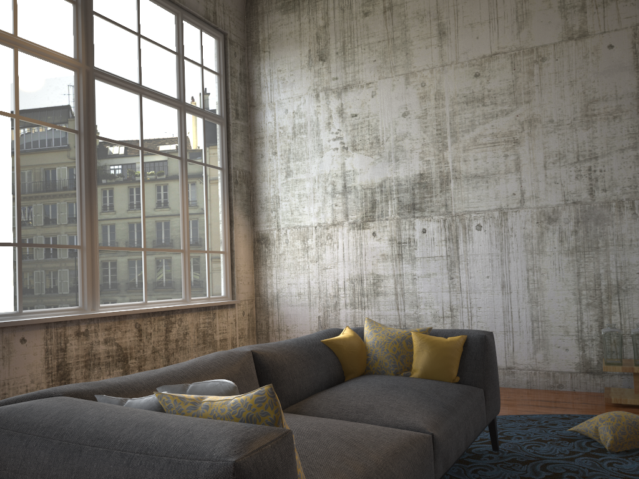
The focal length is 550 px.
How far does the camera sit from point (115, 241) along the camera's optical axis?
5.31m

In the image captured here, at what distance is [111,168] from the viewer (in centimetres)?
531

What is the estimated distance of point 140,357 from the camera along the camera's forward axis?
542cm

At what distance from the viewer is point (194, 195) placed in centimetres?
637

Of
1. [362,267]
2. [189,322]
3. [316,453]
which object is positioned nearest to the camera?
[316,453]

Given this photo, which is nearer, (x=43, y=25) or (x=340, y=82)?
(x=43, y=25)

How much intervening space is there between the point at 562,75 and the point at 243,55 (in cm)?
394

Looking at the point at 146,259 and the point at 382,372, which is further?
the point at 146,259

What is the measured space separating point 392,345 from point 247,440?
2283mm

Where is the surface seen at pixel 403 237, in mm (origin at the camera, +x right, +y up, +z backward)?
(958, 229, -6315)

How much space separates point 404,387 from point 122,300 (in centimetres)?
330

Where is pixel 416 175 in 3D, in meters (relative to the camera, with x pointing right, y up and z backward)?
(1.10, 0.93, -6.26)

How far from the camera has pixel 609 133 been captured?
212 inches

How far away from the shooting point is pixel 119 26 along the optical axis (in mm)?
5478

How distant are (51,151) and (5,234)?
2.78 feet

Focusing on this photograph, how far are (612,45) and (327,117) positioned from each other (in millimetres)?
3102

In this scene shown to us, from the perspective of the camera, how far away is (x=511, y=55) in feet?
19.0

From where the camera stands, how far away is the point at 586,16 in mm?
5483

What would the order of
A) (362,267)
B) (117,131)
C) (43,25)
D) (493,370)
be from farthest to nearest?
(362,267)
(117,131)
(43,25)
(493,370)

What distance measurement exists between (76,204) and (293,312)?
2.97 metres

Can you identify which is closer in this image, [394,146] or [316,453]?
[316,453]

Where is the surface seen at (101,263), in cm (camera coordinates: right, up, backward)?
(-203, -6, -515)

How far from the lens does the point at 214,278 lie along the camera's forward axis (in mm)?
6627
